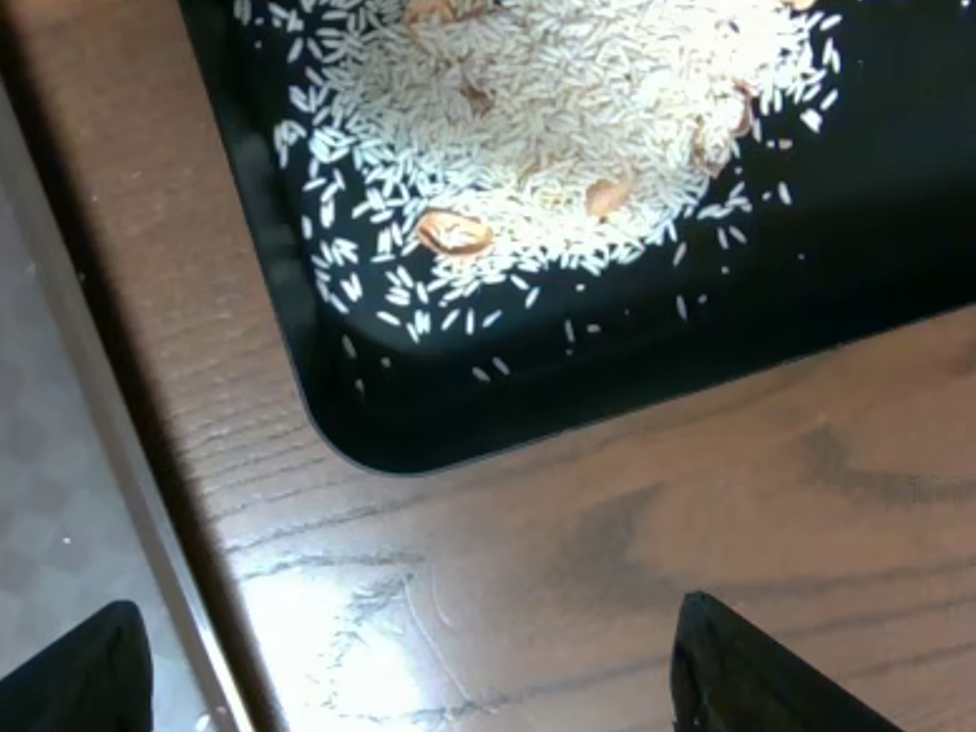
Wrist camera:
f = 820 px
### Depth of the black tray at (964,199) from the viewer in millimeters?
approximately 235mm

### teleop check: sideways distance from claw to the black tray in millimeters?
165mm right

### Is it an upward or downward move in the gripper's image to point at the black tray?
up

